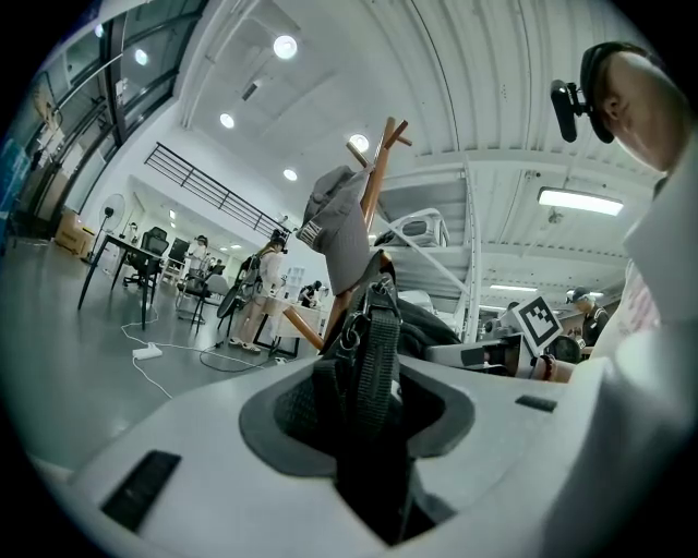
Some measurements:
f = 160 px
The estimated depth of the surface at x=376, y=362 from the camera is 3 inches.
Comparing the surface at x=467, y=254 with the surface at x=381, y=348, the object at greater depth is the surface at x=467, y=254.
Of the surface at x=271, y=205 and the surface at x=458, y=209, the one nearer the lens is the surface at x=458, y=209.
The surface at x=467, y=327 sits 18 inches from the camera.
The distance between the lens and the surface at x=300, y=340 is 88 inches.
Measured point to point, the surface at x=271, y=205 and the surface at x=381, y=348 are 264 inches apart.
